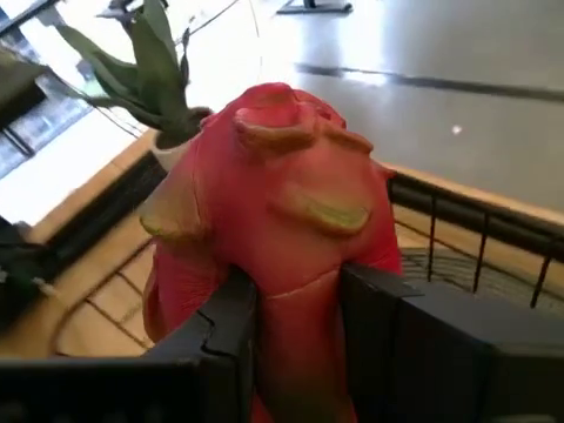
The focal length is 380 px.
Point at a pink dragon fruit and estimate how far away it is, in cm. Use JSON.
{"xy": [268, 205], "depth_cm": 9.4}
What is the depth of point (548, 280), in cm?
27.2
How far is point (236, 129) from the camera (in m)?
0.099
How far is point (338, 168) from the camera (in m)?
0.098
